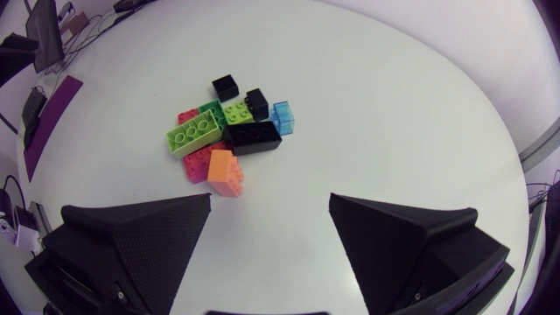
> If you pan a magnifier downward starting at the photo's top edge, which of the long black brick @ <255, 138> or the small black brick @ <226, 86> does it pass over first?
[A] the long black brick
[B] the small black brick
[B]
> If you kept only the pixel columns with index above width / 2, would the long lime-green brick @ <194, 134> still be visible?
[A] no
[B] yes
[A]
